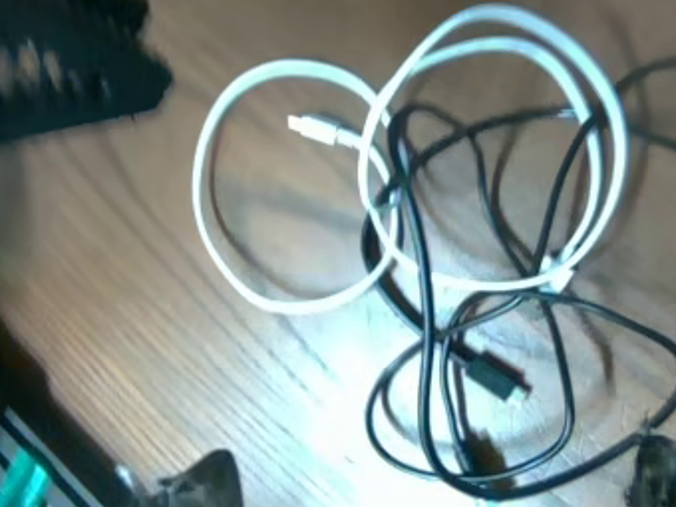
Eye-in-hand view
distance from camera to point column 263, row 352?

Its depth is about 31.9 cm.

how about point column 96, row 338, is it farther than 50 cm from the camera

no

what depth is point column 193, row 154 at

Somewhere near 33.4 cm.

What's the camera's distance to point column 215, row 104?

About 32.7 cm.

